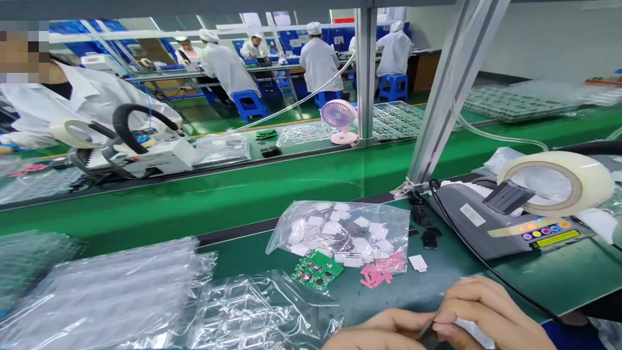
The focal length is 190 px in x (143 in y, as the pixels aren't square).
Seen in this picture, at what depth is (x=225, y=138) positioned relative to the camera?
2.897 feet

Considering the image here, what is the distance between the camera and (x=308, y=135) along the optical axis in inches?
34.64

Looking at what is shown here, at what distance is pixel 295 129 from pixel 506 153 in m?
0.816

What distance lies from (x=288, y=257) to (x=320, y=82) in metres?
3.287

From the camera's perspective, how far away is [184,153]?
769 mm

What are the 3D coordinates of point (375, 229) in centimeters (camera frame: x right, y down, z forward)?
(13.8, 16.0, 39.2)

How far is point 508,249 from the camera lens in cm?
22.9

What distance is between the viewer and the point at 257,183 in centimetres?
97.2

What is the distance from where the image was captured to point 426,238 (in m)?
0.356

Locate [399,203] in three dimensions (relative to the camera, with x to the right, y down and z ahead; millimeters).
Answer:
(222, 97, 449)

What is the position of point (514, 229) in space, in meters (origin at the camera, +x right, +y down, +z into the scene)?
(0.298, 0.105, 0.218)

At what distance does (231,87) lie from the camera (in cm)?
309.9

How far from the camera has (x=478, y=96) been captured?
94.3cm

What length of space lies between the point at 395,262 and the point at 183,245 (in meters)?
0.414

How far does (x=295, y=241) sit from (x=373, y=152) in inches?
22.38

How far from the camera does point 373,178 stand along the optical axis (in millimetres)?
896
